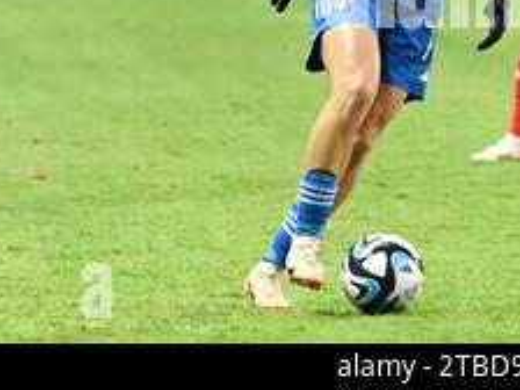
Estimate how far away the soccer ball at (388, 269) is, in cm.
1620.3
